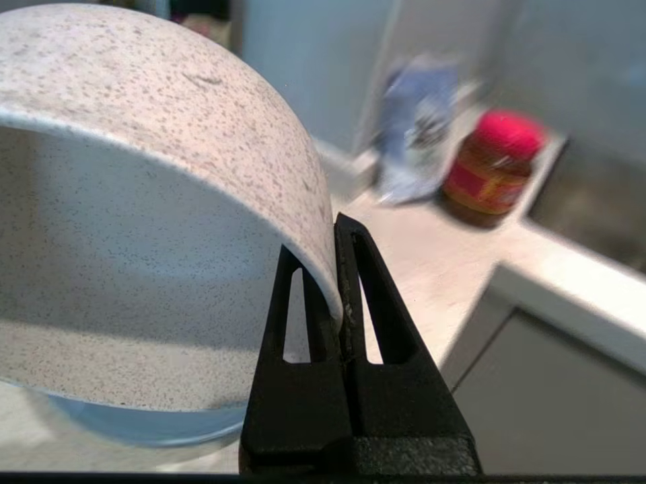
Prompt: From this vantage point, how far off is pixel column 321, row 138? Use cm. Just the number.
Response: 53.4

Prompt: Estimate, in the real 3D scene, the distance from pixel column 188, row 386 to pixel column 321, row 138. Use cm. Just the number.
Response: 40.2

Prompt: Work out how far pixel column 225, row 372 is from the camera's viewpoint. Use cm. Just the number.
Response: 18.4

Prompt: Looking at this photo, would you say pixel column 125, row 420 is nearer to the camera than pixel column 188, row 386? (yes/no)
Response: No

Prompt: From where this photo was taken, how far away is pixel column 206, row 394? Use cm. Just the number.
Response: 18.1

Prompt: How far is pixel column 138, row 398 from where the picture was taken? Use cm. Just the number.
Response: 17.6

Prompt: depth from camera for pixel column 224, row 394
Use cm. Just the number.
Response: 18.0

